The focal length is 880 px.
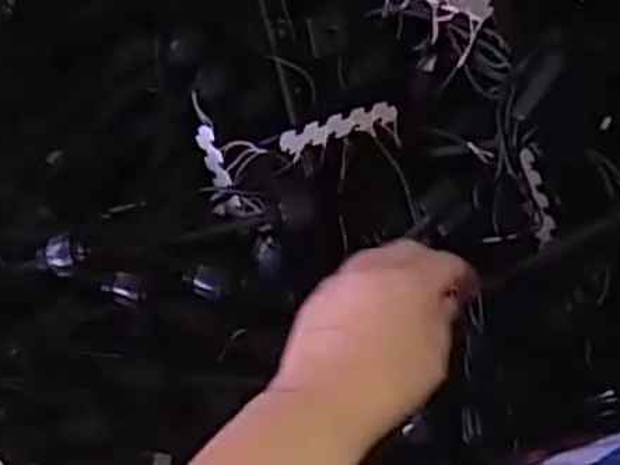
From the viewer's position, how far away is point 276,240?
1.845 ft

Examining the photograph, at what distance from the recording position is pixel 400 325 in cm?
40.5

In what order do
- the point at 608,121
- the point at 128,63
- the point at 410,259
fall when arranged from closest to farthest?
1. the point at 410,259
2. the point at 608,121
3. the point at 128,63

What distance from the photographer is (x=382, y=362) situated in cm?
39.8

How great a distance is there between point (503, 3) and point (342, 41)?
102mm

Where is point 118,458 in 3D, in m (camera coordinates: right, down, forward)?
(-0.125, 0.148, 0.580)

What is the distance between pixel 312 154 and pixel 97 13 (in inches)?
7.71

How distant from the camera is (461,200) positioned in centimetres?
54.0

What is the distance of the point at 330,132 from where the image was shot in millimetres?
550

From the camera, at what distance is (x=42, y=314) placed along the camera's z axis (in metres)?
0.576

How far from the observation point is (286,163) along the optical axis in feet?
1.868

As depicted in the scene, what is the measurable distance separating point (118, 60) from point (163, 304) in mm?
176

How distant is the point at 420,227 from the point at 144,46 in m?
0.224

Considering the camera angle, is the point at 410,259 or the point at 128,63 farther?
the point at 128,63

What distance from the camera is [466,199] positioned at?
1.768 ft

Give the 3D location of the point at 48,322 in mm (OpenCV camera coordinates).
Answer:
(-170, 59, 576)

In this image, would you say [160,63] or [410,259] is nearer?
[410,259]

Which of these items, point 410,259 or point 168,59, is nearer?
point 410,259

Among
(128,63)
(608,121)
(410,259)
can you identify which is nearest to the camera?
(410,259)

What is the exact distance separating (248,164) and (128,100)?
99 millimetres

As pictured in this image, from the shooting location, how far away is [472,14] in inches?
21.07

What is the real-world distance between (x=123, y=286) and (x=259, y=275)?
0.086 metres

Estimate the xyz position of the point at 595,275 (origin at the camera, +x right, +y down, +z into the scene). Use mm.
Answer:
(170, 25, 522)
